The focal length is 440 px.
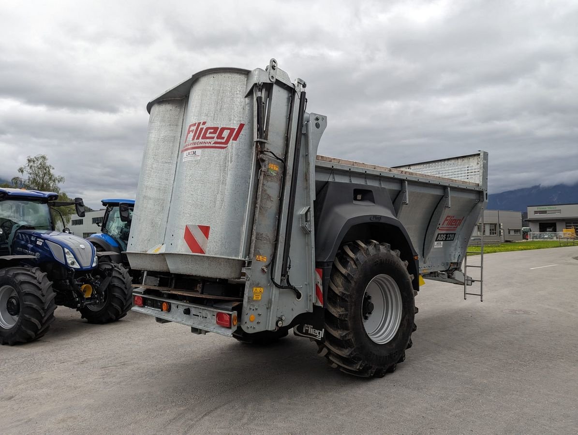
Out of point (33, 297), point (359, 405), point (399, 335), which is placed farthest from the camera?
point (33, 297)

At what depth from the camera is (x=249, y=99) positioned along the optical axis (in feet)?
13.2

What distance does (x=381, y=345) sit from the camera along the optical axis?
4.74m

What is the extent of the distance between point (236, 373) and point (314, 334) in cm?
116

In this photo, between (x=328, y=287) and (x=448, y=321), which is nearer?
(x=328, y=287)

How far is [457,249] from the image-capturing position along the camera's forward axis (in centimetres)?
760

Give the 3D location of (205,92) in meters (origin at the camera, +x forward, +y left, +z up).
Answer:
(4.14, 0.78, 1.18)

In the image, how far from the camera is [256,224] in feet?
12.7

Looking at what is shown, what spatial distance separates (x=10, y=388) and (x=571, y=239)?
61.4 m

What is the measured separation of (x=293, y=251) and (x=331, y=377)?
1.62 meters

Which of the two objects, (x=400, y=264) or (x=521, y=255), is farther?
(x=521, y=255)

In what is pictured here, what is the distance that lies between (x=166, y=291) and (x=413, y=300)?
2.75 meters

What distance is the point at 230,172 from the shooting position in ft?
12.9

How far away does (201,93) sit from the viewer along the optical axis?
4168mm

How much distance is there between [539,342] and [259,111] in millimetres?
5202

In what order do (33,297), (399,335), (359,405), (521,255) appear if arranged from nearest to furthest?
(359,405), (399,335), (33,297), (521,255)

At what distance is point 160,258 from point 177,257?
1.13 feet

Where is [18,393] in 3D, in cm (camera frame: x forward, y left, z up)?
(454, 279, -182)

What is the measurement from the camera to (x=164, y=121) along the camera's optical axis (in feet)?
15.4

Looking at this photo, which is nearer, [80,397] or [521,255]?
[80,397]

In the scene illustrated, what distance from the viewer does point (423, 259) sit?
6859 mm

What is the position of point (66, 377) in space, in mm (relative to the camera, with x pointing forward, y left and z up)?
(5035, 2552, -1834)

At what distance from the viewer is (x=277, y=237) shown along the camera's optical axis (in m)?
4.01
